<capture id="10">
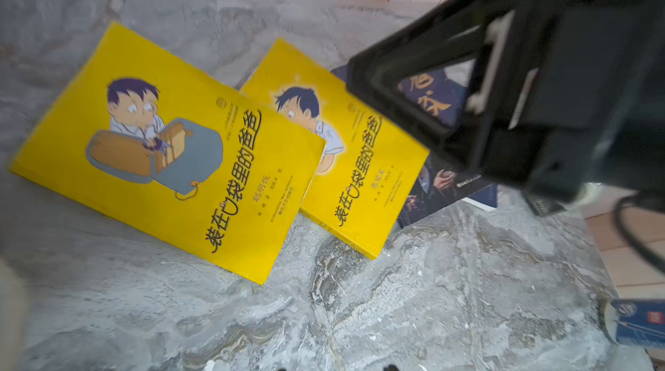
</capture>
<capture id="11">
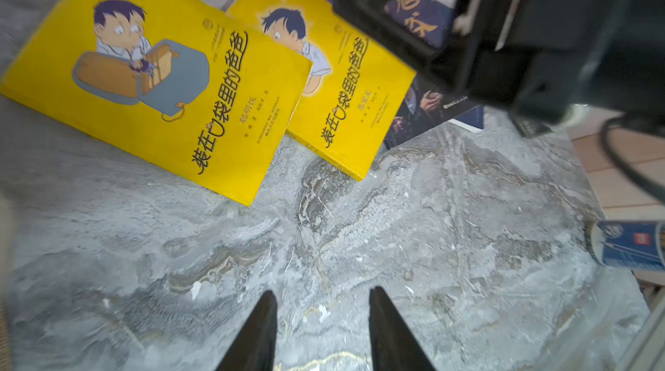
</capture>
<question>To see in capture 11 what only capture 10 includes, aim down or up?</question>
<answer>up</answer>
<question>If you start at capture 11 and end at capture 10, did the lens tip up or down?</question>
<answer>up</answer>
